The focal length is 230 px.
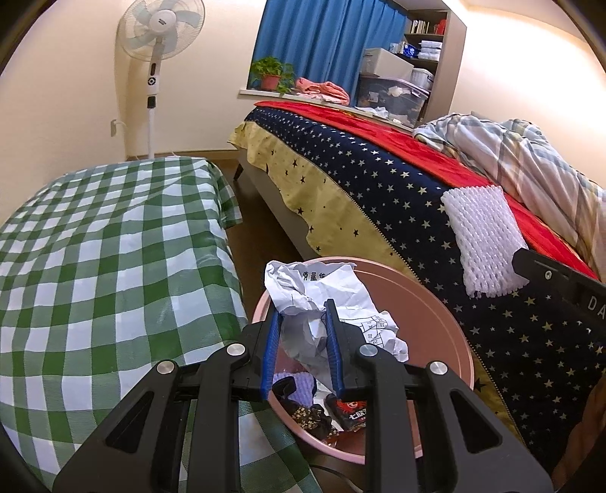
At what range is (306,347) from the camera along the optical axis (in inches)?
4.41

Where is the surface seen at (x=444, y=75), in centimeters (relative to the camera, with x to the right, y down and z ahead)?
(149.3, -183.1, 162.7)

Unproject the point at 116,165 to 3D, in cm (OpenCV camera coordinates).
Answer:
(-40.8, -17.9, 36.5)

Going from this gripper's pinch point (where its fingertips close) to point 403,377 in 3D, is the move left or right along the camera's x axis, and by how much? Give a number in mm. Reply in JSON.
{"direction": "right", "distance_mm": 34}

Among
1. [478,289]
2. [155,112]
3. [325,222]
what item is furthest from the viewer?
[155,112]

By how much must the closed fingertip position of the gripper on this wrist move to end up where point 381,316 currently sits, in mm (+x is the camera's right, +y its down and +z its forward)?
(48, 8, 3)

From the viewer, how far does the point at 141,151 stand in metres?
1.11

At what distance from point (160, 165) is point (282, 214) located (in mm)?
366

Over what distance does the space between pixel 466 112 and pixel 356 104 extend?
1.27 metres

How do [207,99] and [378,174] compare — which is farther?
[207,99]

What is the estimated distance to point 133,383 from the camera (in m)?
0.11

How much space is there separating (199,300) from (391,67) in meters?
2.61

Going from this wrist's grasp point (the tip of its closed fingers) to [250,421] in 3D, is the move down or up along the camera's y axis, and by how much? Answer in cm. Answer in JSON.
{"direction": "down", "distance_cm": 7.3}

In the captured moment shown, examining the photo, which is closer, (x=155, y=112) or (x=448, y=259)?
(x=448, y=259)

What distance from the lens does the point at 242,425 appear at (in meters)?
0.11

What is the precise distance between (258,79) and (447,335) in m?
1.87

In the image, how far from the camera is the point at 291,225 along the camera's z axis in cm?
61.9

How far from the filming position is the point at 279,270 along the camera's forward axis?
0.12 m

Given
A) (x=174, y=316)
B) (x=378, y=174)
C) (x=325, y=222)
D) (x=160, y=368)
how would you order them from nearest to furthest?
(x=160, y=368) < (x=174, y=316) < (x=378, y=174) < (x=325, y=222)

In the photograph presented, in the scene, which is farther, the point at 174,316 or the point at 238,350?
the point at 174,316

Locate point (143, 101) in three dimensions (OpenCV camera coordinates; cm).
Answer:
(-94.5, -86.4, 92.7)

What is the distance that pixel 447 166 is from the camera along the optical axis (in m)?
0.32

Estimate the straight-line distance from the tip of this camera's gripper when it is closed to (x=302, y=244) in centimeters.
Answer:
44.1

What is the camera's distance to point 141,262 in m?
0.20

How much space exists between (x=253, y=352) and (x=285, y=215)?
58.4cm

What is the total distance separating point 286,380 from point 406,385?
1.033ft

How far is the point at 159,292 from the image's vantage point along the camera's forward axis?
178mm
